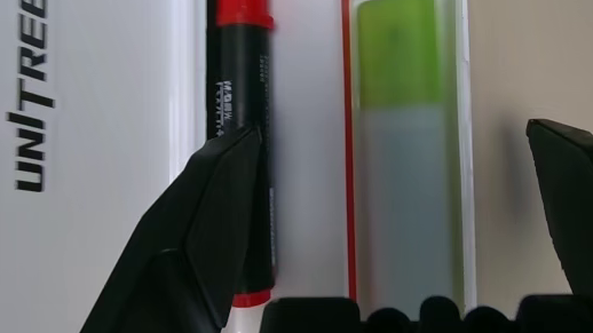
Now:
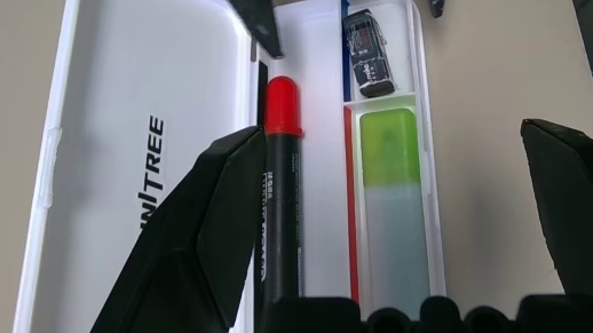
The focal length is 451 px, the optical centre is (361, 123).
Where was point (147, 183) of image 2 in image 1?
[23, 97]
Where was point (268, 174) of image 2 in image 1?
[225, 87]
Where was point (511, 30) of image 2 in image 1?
out of view
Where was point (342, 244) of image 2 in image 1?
[334, 185]
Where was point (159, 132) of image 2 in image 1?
[41, 12]
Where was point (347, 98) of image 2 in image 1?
out of view
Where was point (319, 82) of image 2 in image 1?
out of view
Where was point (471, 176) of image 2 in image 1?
[520, 99]
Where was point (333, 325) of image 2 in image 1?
on the gripper
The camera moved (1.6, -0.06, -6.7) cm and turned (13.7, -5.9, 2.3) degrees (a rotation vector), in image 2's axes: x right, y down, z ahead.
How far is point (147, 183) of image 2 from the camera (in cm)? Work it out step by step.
In image 1: (23, 97)
Lens distortion: too large to triangulate
Depth: about 18.4 cm
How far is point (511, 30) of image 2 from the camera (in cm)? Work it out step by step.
In image 1: out of view, so can't triangulate
Depth: about 21.5 cm
